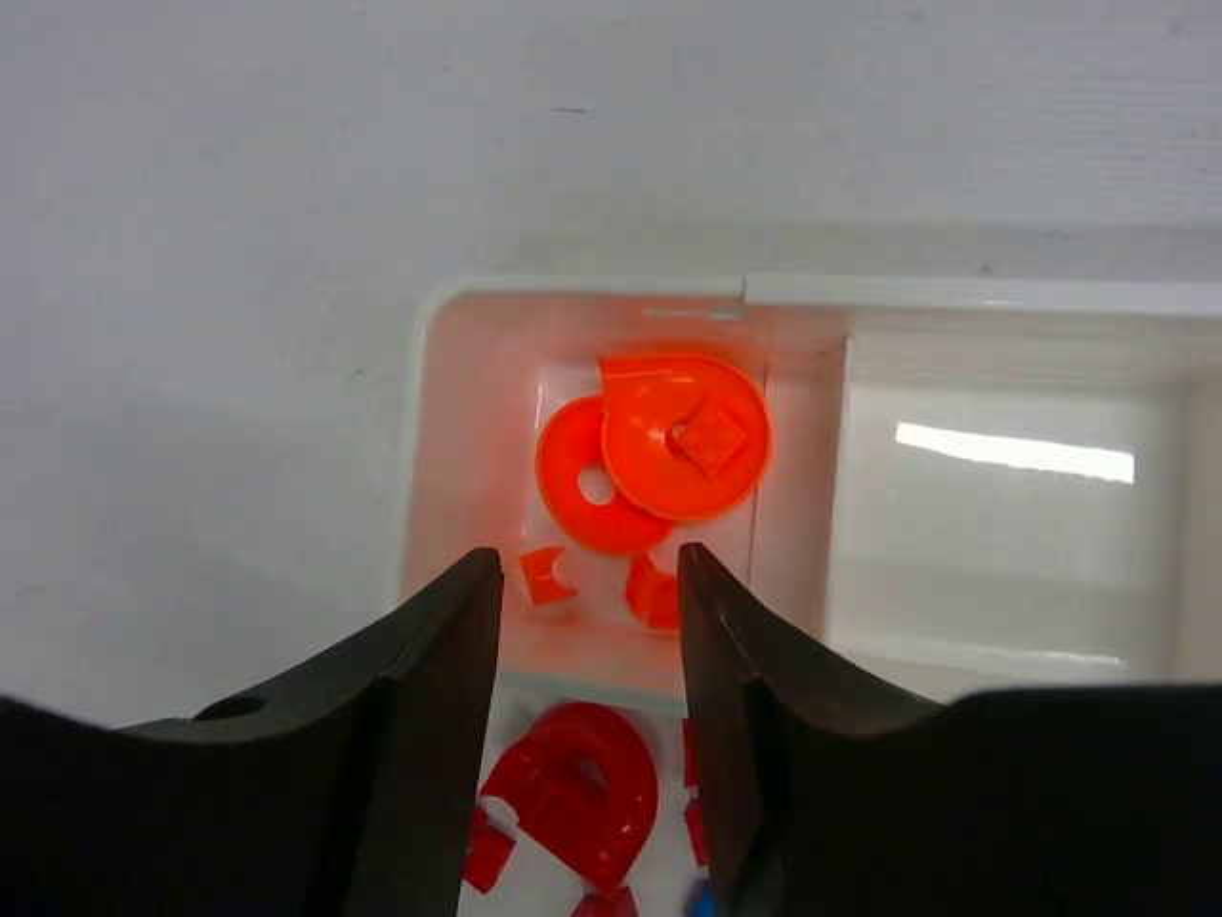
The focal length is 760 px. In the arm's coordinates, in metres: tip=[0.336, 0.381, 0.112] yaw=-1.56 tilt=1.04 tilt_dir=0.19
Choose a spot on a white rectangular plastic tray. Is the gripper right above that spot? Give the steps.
White rectangular plastic tray: at (986, 507)
Going straight down, the gripper lands at: (677, 564)
Error right in the picture ≈ 0.086 m
Error up in the picture ≈ 0.014 m
Picture right, in the arm's axes = (cos(yaw), sin(yaw)) = (cos(-1.56), sin(-1.56)) = (0.011, -1.000)
Picture up, in the arm's axes = (-sin(yaw), cos(yaw)) = (1.000, 0.011)
Move = error right × picture right + error up × picture up = 0.086 × (0.011, -1.000) + 0.014 × (1.000, 0.011) = (0.015, -0.086) m
Target = tip + move = (0.336, 0.381) + (0.015, -0.086) = (0.351, 0.295) m
Length of the move = √(0.015² + (-0.086)²) = 0.087 m
Lined up (within 0.02 m)? 0.087 ≥ 0.02, so no
